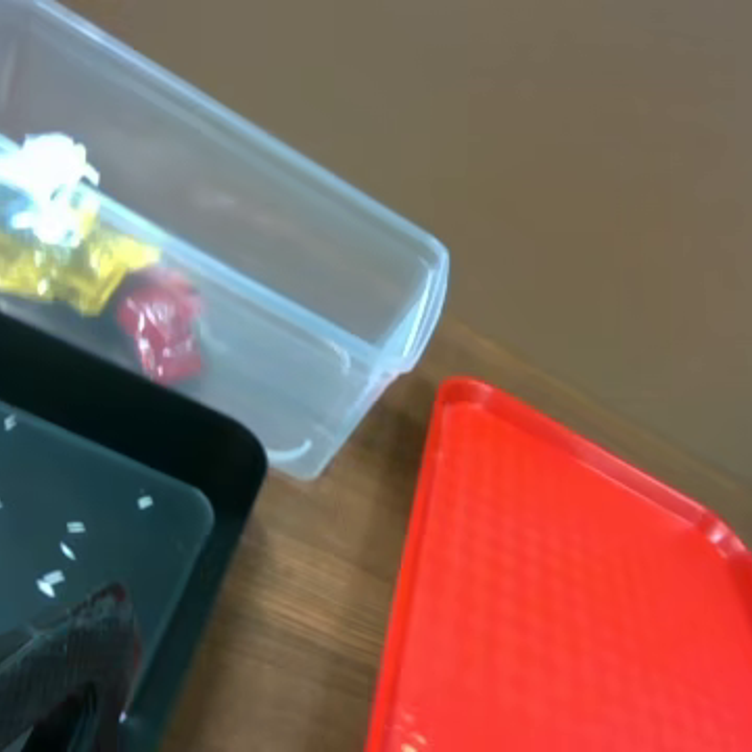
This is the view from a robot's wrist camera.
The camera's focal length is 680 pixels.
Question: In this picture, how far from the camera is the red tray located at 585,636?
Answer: 39 cm.

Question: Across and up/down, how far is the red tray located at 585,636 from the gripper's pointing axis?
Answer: Right: 7 cm; down: 23 cm.

